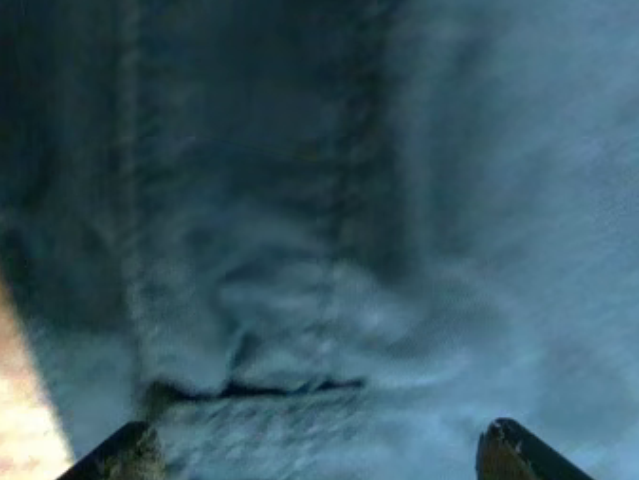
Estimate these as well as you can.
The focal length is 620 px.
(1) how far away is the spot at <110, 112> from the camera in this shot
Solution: 10.6 cm.
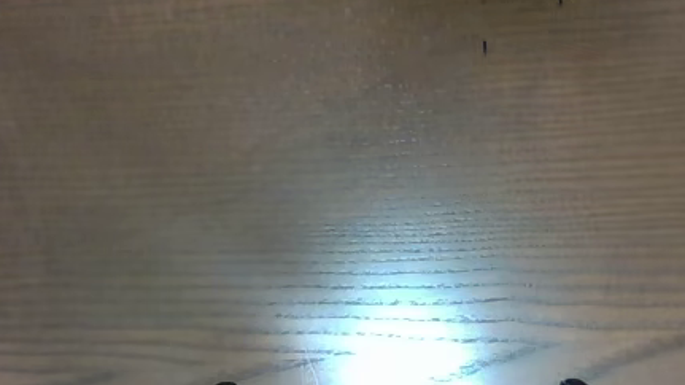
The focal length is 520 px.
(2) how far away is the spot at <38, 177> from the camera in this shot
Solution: 25.8 cm.
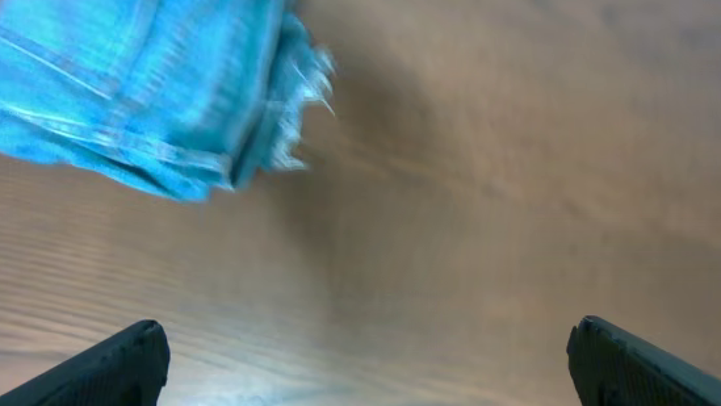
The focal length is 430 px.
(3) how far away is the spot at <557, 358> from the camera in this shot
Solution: 37.1 cm.
